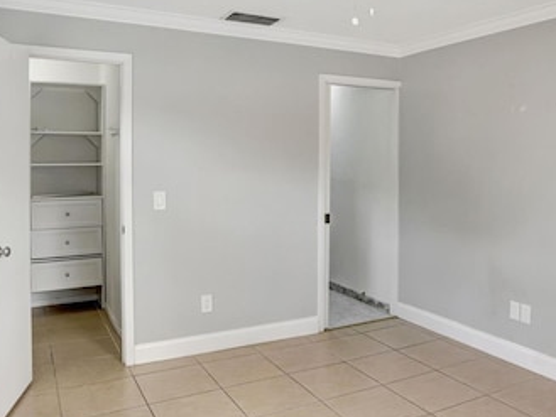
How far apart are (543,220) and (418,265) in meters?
1.31

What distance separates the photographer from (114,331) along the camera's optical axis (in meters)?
4.60

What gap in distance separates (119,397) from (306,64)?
265 centimetres

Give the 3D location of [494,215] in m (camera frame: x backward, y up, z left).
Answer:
(-3.73, -0.05, -1.55)

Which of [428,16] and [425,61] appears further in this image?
[425,61]

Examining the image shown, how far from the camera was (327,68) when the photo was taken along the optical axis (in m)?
4.26

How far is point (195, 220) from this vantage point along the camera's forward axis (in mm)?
3950

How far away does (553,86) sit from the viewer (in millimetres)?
3225

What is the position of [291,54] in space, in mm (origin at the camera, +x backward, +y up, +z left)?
(-4122, 1219, -112)

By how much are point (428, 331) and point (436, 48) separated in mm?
2312

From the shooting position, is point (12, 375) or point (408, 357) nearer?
point (12, 375)

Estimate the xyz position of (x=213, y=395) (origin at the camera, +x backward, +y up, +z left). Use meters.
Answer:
(-3.38, -1.10, 0.37)

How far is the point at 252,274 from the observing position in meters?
4.18

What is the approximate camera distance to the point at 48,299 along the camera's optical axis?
539 cm

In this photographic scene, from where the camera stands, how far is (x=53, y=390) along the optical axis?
3.50 m

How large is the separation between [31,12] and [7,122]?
2.62 ft

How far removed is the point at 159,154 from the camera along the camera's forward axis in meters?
3.79

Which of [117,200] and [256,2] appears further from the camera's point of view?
[117,200]

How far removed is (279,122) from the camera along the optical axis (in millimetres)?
4141

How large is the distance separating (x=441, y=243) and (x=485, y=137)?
94 cm

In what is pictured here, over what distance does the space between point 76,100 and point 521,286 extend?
432 cm
